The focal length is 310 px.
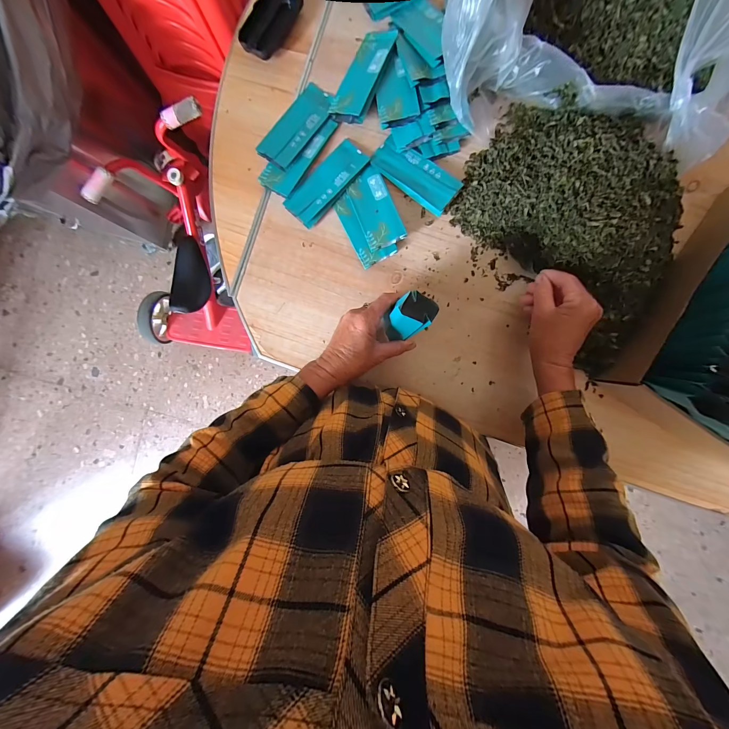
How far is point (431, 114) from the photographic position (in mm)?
427

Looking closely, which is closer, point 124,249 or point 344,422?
point 344,422

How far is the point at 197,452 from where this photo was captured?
305 mm

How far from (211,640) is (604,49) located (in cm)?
71.6

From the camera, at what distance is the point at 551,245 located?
15.44 inches

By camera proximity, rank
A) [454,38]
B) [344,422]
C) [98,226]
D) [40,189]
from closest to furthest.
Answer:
[344,422] < [454,38] < [40,189] < [98,226]

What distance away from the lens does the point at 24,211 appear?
3.866 ft

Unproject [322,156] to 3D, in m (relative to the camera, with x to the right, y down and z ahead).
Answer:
(-0.063, -0.308, 0.458)

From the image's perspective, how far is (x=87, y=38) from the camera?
730 millimetres

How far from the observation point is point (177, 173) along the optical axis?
82.9cm

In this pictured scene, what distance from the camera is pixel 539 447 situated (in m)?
0.356

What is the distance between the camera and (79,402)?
48.39 inches

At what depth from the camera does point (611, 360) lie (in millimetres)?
415

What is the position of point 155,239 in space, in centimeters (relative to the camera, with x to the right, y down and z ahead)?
(-74.1, -44.5, 109.6)

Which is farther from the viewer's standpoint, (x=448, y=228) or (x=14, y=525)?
(x=14, y=525)

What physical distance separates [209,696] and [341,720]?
0.054 m

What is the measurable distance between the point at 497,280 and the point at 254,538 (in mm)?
437

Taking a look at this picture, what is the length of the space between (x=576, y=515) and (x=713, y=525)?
1.452 m

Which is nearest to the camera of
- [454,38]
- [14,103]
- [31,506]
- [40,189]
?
[454,38]

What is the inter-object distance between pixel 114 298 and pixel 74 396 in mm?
425

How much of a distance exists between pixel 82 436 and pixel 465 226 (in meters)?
1.567

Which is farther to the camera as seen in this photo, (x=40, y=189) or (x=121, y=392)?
(x=121, y=392)

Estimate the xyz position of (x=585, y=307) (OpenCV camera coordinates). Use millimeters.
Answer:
(239, -62, 334)
